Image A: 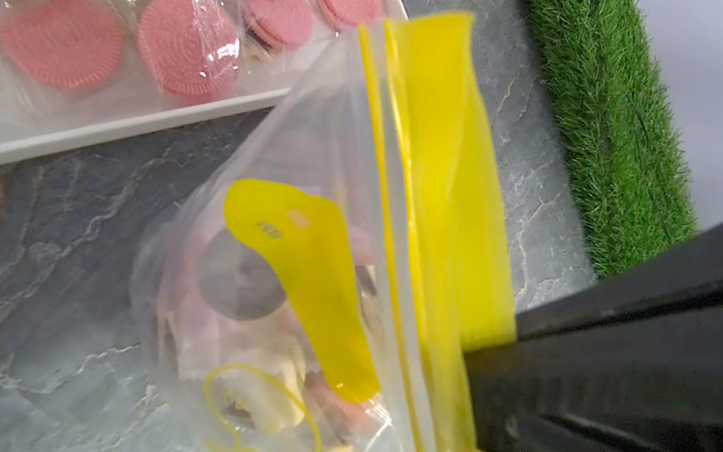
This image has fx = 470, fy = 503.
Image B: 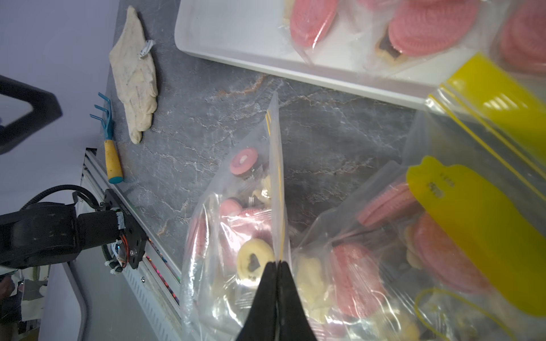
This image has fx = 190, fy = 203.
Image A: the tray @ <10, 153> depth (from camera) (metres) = 0.197
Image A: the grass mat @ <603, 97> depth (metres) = 0.394
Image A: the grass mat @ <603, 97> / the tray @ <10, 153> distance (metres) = 0.405
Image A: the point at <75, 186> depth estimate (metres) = 0.215
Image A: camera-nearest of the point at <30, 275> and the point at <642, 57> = point at <30, 275>
